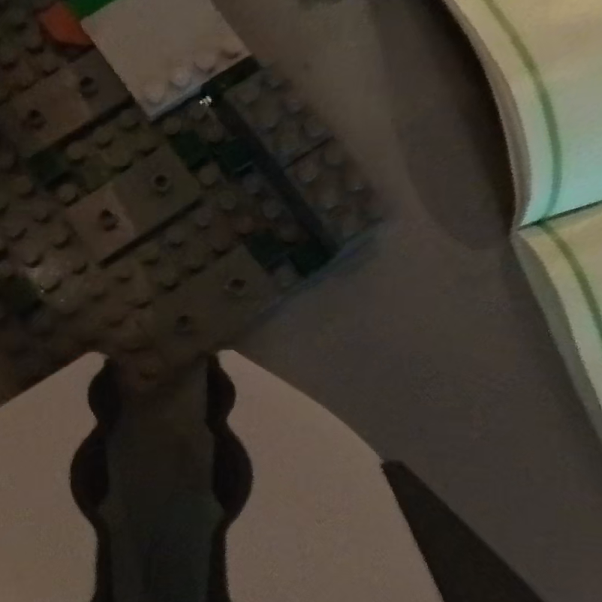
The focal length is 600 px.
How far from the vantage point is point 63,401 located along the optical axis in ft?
0.329

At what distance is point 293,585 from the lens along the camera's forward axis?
0.071 meters

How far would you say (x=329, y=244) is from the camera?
161 mm

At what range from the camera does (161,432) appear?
0.467ft

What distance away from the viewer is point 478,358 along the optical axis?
0.550 ft

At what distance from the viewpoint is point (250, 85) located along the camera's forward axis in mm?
165

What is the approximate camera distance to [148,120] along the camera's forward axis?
0.162 m
